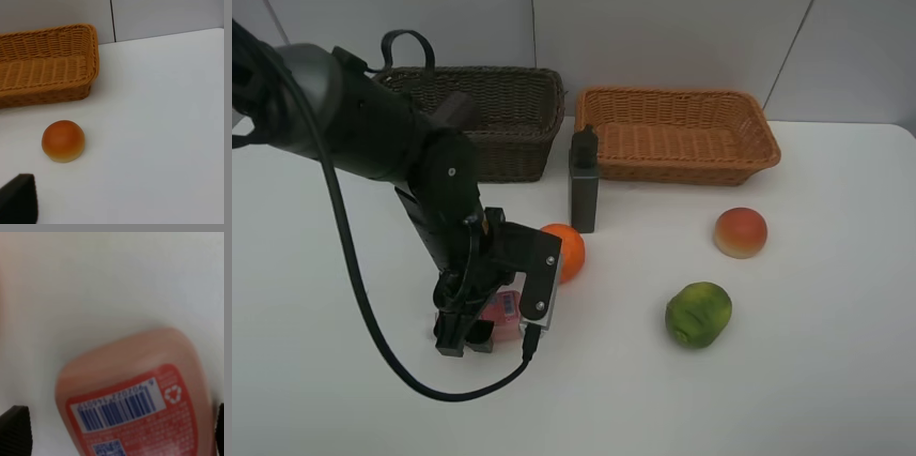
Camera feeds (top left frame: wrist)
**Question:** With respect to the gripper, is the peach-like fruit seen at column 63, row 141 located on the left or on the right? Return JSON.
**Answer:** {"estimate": "left"}

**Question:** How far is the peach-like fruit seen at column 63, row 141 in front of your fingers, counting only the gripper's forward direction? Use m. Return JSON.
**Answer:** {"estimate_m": 0.276}

